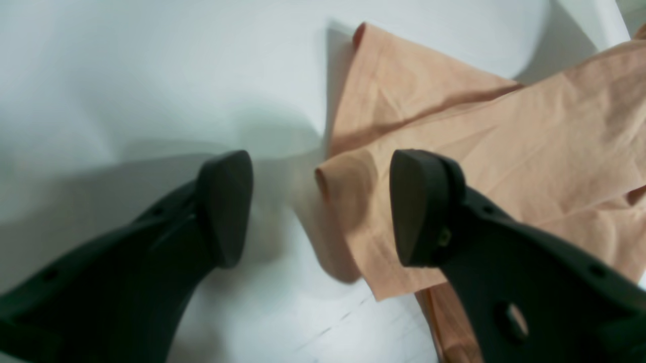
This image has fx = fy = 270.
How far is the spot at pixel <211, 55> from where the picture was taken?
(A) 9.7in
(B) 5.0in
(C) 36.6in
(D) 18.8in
(B)
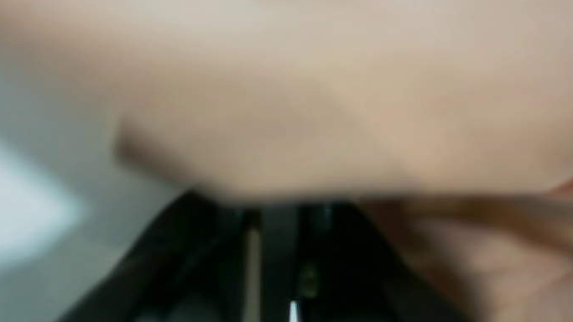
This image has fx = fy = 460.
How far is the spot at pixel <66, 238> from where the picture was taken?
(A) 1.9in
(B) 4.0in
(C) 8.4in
(B)
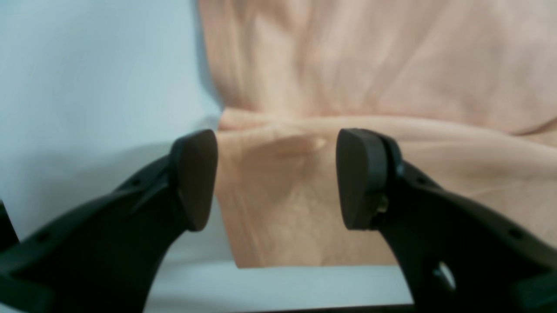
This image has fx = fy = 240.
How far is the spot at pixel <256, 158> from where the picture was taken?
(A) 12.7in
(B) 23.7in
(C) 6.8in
(C)
